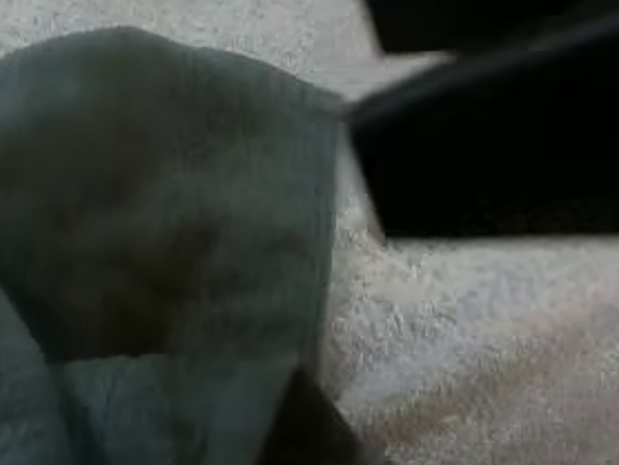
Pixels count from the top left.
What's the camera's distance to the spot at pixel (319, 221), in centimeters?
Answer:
It's roughly 50 cm from the lens.
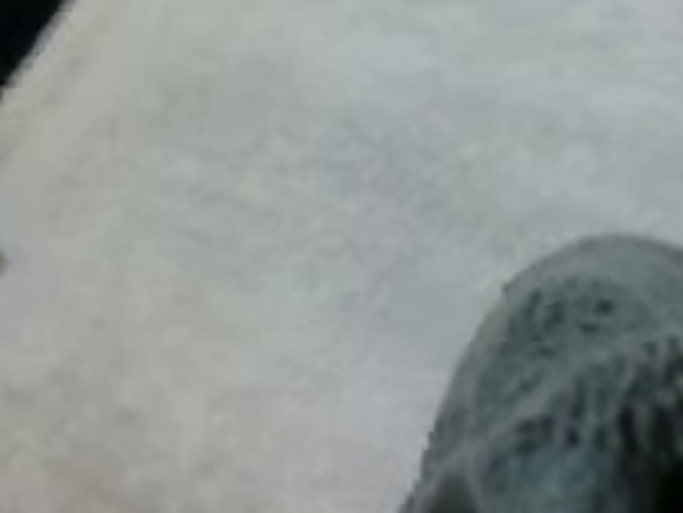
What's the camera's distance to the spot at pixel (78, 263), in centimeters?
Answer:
It's roughly 65 cm from the lens.
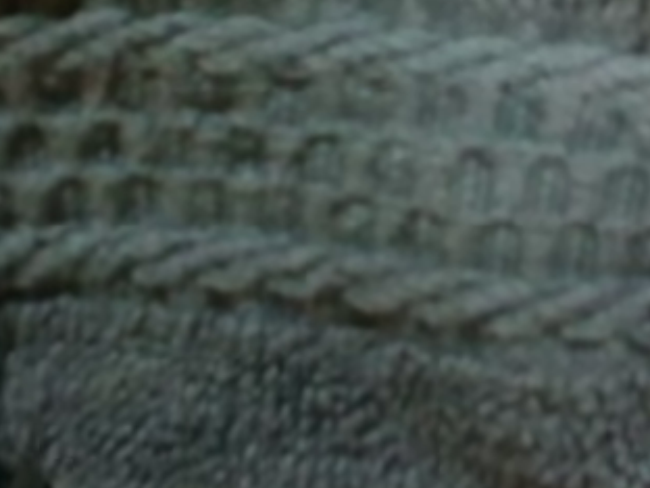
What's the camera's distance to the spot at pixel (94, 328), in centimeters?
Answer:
It's roughly 10 cm from the lens.
